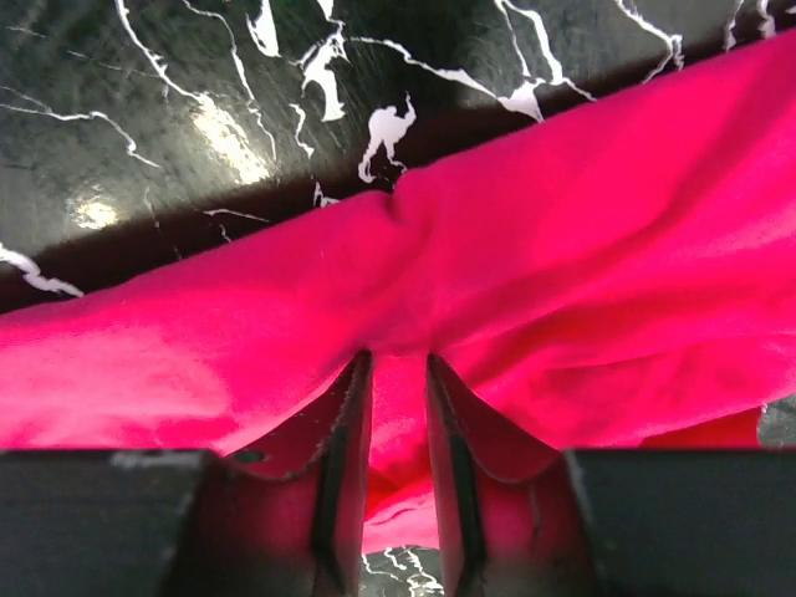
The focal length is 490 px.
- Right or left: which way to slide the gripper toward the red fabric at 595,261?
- right
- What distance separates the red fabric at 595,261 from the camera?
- roughly 4.8 inches
